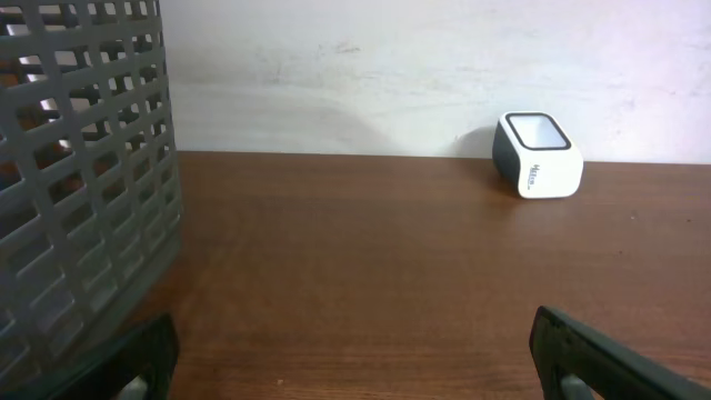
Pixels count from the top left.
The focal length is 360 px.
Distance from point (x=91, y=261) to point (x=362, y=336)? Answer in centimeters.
About 20.8 cm

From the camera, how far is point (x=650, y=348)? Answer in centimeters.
About 29.1 cm

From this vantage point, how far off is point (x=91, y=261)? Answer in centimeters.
About 24.4 cm

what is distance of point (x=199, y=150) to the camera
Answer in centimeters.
About 65.2 cm

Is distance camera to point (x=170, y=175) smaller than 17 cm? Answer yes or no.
No

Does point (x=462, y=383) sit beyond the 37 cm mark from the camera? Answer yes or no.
No

